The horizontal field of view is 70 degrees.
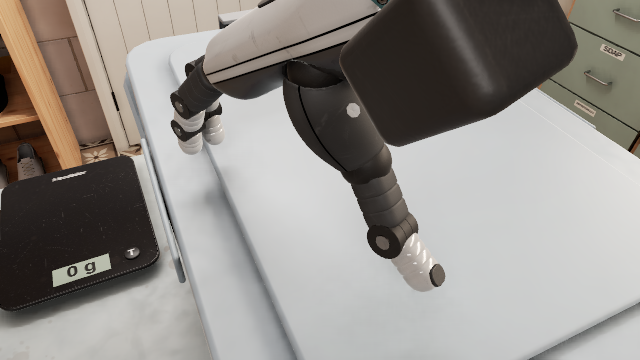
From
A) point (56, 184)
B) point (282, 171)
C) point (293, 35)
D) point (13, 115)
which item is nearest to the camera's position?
point (293, 35)

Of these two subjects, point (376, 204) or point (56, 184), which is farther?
point (56, 184)

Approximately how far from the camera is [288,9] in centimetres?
15.2

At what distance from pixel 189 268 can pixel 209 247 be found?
0.016 meters

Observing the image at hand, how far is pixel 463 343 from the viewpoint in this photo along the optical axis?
209 millimetres

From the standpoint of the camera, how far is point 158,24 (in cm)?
183.1

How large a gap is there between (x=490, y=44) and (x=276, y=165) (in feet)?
0.837

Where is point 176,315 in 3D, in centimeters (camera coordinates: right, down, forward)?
(-15.7, 14.8, 49.7)

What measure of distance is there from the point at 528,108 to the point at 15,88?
5.713ft

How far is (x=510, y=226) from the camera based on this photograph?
0.265 metres

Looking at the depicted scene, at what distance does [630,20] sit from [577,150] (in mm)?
1700

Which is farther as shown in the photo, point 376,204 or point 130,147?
point 130,147

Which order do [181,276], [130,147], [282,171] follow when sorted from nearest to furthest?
[181,276]
[282,171]
[130,147]

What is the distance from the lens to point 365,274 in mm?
236

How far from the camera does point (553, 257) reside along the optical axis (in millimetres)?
249

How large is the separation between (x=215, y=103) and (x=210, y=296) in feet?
0.367

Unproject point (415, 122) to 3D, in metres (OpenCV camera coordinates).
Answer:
(0.013, -0.008, 0.060)

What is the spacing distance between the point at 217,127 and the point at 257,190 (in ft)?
0.151

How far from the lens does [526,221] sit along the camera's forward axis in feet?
0.880

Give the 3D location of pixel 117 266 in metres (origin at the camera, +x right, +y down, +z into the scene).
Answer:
(-0.232, 0.099, 0.521)

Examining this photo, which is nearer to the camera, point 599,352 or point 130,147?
point 599,352

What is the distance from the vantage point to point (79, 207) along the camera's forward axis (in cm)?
58.8

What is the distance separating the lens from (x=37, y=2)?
1692 millimetres
